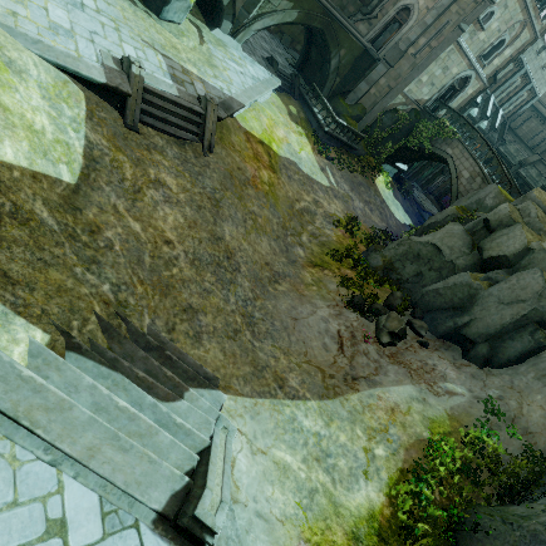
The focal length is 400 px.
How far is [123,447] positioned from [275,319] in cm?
681

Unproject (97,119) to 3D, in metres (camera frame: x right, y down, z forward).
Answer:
(-4.89, -4.35, 11.41)

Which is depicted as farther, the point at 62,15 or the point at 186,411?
the point at 62,15

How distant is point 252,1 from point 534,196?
17.6 m

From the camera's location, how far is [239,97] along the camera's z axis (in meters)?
18.0

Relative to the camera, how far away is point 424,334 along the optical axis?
47.4ft

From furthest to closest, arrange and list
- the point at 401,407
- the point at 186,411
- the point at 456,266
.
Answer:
the point at 456,266 > the point at 401,407 > the point at 186,411

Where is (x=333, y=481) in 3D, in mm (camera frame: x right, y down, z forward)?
(1443, 4745, 9657)

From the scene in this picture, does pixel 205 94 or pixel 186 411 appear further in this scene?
pixel 205 94

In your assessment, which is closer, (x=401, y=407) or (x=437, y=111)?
(x=401, y=407)

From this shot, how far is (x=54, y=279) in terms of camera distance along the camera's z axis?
782 cm

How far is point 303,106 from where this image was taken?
26.6 metres

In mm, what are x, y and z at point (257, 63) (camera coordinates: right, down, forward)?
(-853, -12709, 23329)

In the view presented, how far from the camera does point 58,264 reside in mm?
8104

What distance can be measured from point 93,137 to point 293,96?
1890 cm

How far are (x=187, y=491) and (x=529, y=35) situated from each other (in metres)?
34.9

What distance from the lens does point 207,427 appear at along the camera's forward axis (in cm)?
817

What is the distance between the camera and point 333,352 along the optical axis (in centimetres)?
1274

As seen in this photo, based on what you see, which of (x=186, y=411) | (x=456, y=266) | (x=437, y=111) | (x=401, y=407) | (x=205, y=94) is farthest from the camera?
(x=437, y=111)

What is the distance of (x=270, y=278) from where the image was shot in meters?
14.1

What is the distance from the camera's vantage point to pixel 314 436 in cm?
1022

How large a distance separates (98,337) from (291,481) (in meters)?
5.08

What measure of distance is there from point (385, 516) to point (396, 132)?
25808mm
